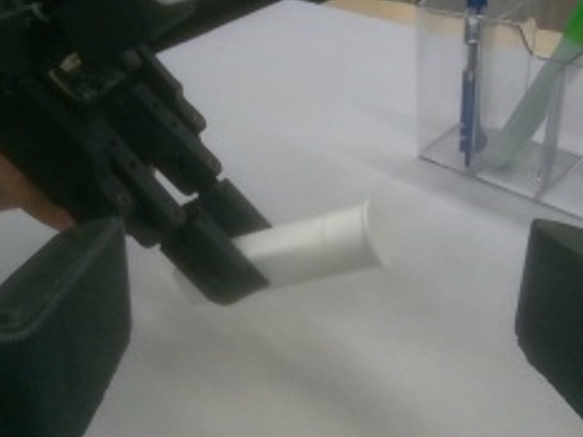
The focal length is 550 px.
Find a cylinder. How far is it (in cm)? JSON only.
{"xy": [312, 247], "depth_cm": 20.6}
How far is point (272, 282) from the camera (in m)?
0.218
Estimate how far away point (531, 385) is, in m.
0.223
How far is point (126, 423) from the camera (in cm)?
23.7
